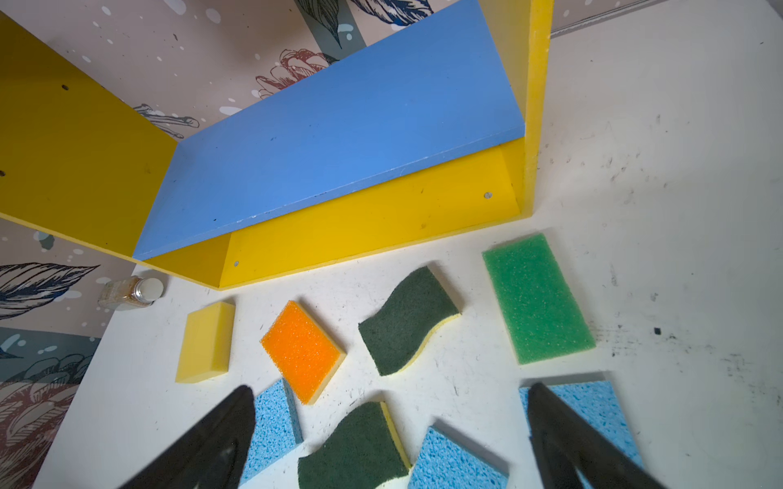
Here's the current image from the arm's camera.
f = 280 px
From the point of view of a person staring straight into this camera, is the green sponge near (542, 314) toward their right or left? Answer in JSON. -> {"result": "left"}
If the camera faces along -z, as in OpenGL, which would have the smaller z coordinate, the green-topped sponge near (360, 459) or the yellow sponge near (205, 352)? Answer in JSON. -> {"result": "the yellow sponge"}
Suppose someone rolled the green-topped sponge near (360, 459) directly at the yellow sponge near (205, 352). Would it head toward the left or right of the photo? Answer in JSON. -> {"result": "left"}
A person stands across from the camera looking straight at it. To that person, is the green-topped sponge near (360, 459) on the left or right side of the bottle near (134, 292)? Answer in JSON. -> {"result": "left"}
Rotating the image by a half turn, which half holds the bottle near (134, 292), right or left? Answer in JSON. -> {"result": "right"}
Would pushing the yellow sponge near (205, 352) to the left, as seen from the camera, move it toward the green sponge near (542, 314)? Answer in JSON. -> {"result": "no"}
